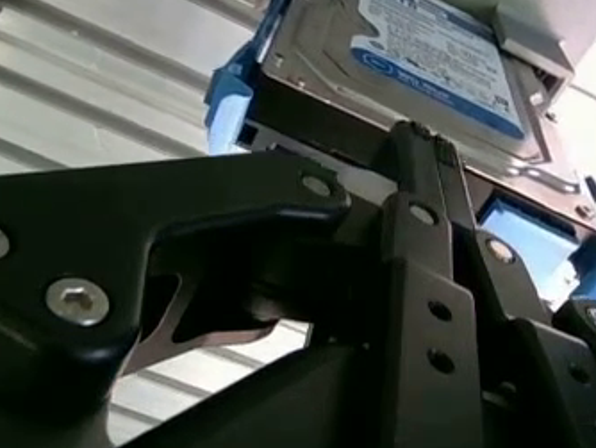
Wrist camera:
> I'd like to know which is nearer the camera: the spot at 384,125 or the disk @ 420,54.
spot at 384,125
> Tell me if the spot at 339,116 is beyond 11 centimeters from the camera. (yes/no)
Yes
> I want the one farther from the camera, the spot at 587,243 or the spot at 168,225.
spot at 587,243
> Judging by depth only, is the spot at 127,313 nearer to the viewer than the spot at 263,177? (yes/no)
Yes
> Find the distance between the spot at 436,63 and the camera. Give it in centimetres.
22.4
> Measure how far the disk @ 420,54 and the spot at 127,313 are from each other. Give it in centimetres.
17.2
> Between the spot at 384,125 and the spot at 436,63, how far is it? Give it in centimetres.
6.2
